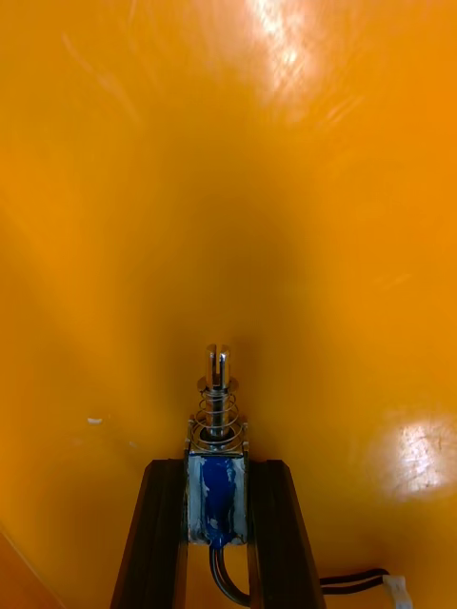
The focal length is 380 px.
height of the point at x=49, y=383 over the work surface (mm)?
0 mm
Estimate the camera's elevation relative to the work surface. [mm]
82 mm
